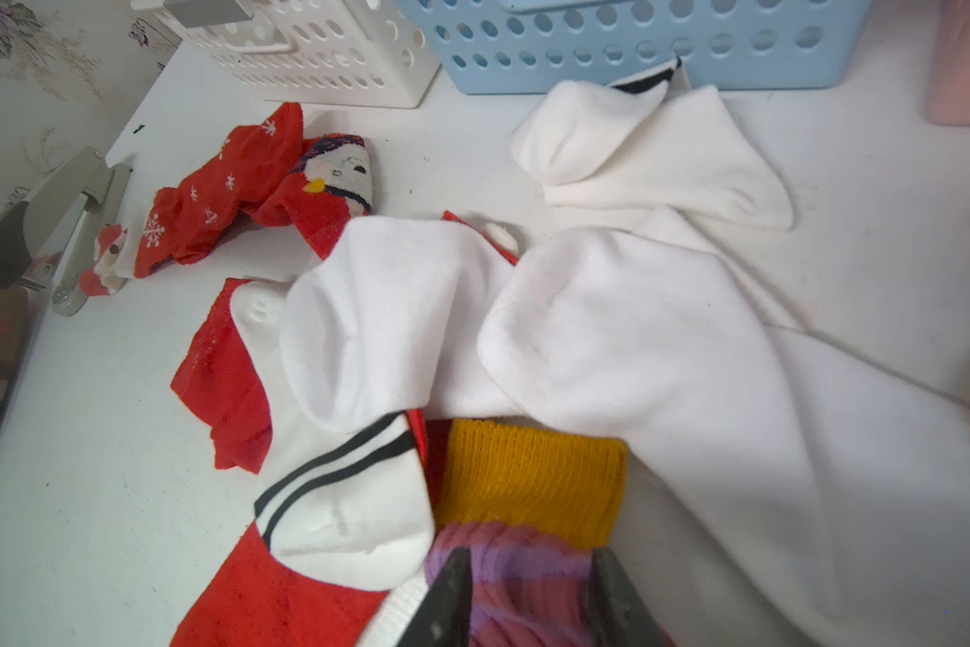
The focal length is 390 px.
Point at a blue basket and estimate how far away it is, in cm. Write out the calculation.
Pixel: (510, 47)
Opposite edges: (432, 47), (854, 47)
Size in pixels = 854 - 432 = 422 px
Actual size ≈ 18.6 cm
Depth = focal length × actual size / size in pixels = 390 × 18.6 / 422 = 17.2 cm
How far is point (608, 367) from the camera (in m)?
0.131
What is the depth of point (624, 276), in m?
0.151
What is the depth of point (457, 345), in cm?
15.2
